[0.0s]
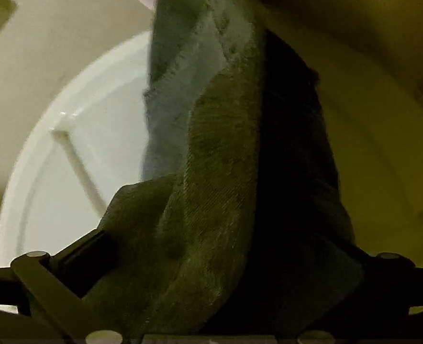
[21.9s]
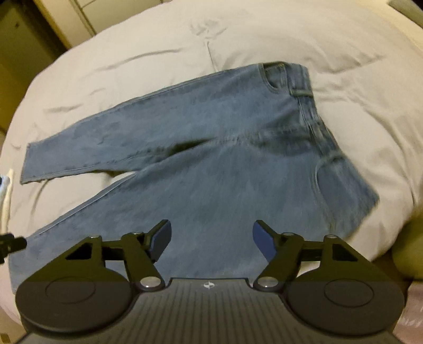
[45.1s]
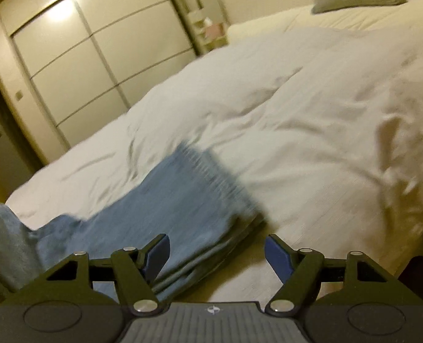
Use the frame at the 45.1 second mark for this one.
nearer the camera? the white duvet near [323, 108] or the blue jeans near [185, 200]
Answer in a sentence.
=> Checking the white duvet near [323, 108] against the blue jeans near [185, 200], the one with less depth is the blue jeans.
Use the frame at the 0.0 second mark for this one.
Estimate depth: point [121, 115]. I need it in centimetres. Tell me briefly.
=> The scene depth at point [121, 115] is 35.0 centimetres.
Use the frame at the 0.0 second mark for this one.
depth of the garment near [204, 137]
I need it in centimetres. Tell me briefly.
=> The depth of the garment near [204, 137] is 12.0 centimetres.
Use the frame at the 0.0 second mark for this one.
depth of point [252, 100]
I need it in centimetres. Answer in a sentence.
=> Judging by eye, point [252, 100] is 12.1 centimetres from the camera.
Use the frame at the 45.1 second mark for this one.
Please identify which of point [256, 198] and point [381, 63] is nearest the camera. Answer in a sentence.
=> In the comparison between point [256, 198] and point [381, 63], the closer to the camera is point [256, 198].
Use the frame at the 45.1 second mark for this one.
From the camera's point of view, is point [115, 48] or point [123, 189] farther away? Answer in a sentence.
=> Between point [123, 189] and point [115, 48], the one lying at greater depth is point [115, 48].
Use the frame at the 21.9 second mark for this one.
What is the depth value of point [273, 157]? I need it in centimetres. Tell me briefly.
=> The z-distance from the camera to point [273, 157] is 30.8 centimetres.
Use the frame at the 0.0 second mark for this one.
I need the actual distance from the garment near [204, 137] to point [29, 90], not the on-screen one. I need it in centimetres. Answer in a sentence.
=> A string stretched from the garment near [204, 137] to point [29, 90] would measure 38.6 centimetres.
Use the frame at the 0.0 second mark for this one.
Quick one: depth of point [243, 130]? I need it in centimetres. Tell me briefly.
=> The camera sees point [243, 130] at a depth of 11.7 centimetres.
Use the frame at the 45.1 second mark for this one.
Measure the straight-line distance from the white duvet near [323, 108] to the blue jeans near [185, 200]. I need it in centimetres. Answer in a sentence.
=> The white duvet near [323, 108] and the blue jeans near [185, 200] sit about 25.0 centimetres from each other.
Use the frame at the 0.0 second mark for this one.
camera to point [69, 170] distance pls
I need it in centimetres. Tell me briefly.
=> Measured from the camera, point [69, 170] is 36.8 centimetres away.
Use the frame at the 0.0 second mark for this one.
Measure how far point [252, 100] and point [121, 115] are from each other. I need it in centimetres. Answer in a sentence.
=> The vector from point [252, 100] to point [121, 115] has a length of 25.3 centimetres.
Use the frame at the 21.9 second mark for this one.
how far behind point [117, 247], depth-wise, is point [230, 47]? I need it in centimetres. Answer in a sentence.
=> Seen from the camera, point [230, 47] lies further off than point [117, 247] by about 34.8 centimetres.
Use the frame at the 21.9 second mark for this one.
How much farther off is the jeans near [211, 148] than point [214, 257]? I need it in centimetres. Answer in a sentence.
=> Taking point [214, 257] as the reference, the jeans near [211, 148] are farther away by 4.5 centimetres.
